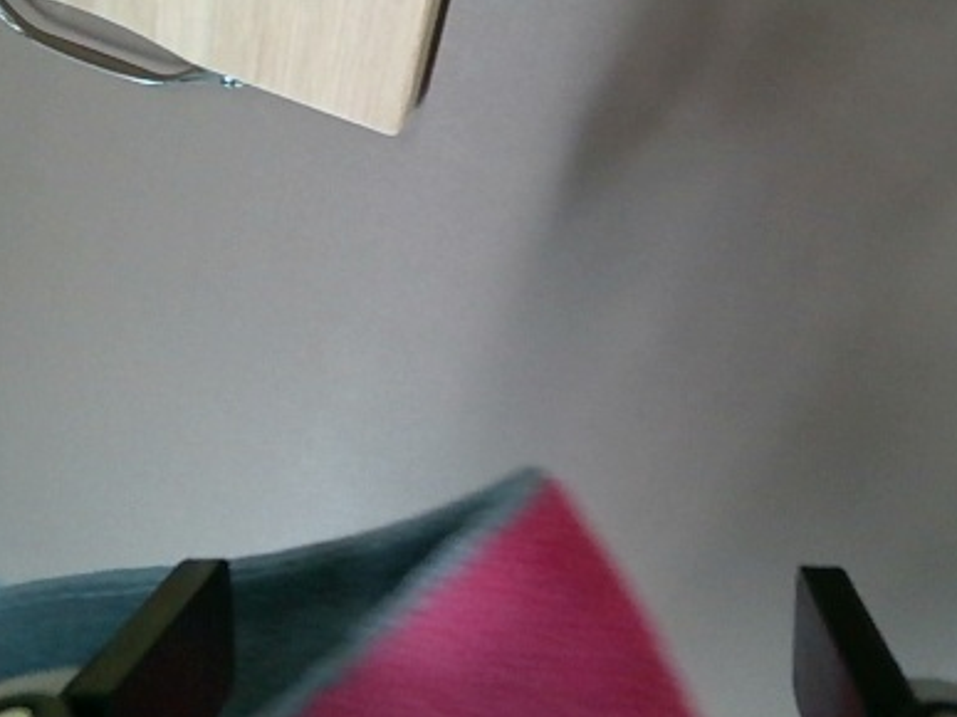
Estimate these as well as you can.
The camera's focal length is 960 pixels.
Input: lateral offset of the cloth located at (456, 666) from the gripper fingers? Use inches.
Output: left: 0.4 inches
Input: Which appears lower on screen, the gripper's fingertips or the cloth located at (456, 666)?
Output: the cloth located at (456, 666)
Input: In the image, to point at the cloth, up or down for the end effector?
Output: down
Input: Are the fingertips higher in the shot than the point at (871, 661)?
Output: yes
